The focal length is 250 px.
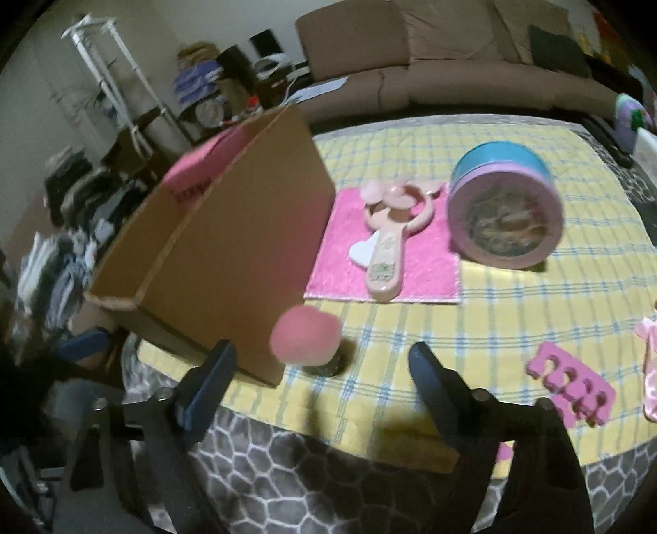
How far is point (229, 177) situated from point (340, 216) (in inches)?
6.79

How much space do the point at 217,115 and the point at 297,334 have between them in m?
1.739

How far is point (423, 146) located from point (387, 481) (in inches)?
17.47

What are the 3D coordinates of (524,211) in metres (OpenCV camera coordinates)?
(0.152, -0.045, 0.141)

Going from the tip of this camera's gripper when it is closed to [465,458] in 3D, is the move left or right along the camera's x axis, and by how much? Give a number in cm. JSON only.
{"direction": "right", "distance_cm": 4.2}

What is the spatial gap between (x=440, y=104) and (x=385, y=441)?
1007 mm

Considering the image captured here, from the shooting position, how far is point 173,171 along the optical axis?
264 mm

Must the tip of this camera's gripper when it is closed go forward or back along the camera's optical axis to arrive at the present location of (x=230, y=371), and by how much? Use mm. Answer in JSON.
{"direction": "back", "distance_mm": 33}

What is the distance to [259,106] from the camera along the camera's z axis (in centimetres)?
112.5

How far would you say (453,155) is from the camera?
320 mm

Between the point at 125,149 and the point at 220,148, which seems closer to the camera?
the point at 220,148

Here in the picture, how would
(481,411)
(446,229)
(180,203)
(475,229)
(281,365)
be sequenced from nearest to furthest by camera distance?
(481,411) < (475,229) < (281,365) < (446,229) < (180,203)

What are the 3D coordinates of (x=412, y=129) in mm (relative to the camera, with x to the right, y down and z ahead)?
(172, -271, 407)

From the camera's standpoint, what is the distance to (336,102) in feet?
2.750

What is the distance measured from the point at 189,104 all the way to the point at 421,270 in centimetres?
191.5

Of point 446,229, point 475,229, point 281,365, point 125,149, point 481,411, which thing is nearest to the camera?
point 481,411

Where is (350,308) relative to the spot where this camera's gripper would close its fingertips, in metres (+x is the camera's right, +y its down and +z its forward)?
(0.025, -0.002, 0.104)

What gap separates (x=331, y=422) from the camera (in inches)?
6.81

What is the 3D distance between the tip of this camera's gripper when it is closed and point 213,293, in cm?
7.8

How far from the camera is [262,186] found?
199 millimetres

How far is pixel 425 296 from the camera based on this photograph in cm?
20.9

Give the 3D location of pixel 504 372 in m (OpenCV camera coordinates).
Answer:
(0.139, 0.077, 0.144)

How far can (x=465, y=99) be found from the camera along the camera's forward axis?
2.109ft

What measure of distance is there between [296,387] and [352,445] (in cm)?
7.2

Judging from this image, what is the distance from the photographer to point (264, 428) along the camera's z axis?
7.46 inches

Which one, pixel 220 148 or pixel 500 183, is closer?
pixel 500 183

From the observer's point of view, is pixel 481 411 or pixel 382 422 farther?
pixel 382 422
